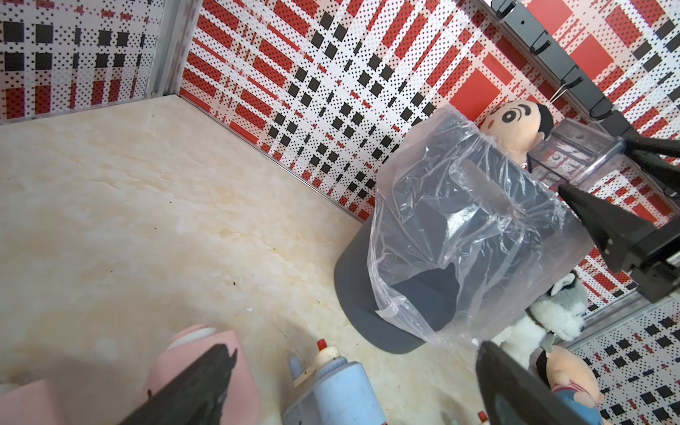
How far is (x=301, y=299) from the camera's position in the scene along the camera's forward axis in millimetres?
361

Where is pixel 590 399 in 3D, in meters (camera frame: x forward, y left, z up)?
(0.483, -0.499, -0.349)

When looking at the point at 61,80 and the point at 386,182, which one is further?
the point at 61,80

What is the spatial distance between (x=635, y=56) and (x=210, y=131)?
2.571 ft

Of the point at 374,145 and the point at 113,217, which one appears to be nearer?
the point at 113,217

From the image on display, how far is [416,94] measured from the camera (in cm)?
51.2

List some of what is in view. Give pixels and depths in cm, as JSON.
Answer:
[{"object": "pale blue sharpener", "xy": [338, 396], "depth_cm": 21.2}, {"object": "pink sharpener", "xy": [246, 388], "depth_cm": 18.2}, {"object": "bin", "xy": [362, 289], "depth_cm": 35.2}]

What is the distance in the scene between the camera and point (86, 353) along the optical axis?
212 millimetres

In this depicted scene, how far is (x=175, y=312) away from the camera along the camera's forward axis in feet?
0.870

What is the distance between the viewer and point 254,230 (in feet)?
1.312

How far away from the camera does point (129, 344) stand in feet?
0.752

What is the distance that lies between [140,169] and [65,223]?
0.369ft

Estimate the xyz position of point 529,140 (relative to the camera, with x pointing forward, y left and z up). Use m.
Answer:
(0.403, -0.312, 0.111)

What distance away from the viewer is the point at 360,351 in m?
0.357

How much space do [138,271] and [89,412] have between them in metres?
0.115

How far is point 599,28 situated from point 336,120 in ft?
1.590

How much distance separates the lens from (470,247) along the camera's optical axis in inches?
9.41

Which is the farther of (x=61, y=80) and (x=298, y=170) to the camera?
(x=298, y=170)
